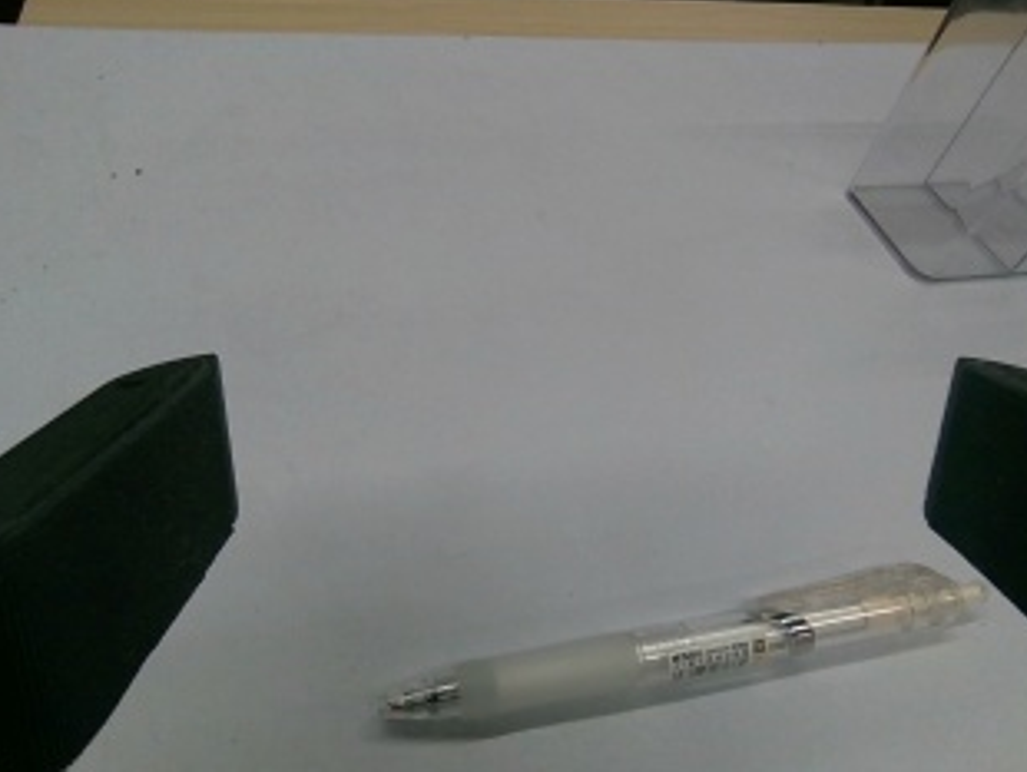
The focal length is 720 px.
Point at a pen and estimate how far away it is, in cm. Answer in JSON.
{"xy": [644, 664], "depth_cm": 15.7}
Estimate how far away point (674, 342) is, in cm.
23.5
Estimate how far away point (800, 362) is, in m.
0.238
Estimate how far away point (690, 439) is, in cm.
21.1
